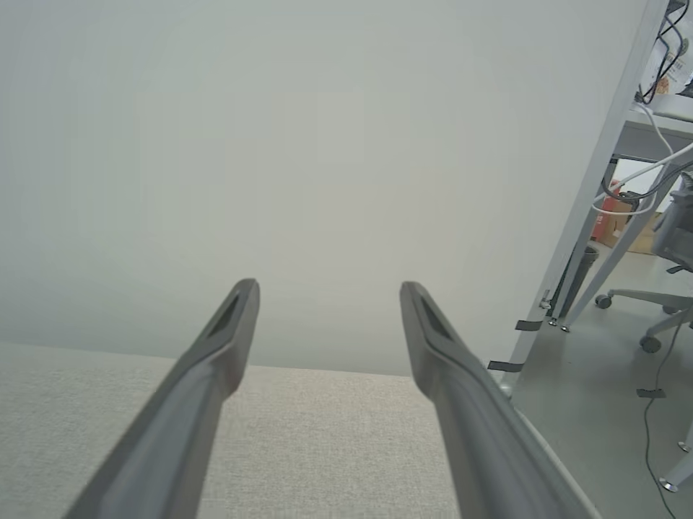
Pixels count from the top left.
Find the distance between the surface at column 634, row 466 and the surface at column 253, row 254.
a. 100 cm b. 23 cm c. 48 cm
a.
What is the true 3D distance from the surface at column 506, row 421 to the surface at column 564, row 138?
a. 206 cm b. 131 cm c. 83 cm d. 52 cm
d.
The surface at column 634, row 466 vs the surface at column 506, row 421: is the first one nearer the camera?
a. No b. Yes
a.
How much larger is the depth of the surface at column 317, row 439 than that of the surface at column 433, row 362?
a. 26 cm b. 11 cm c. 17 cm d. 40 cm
a.
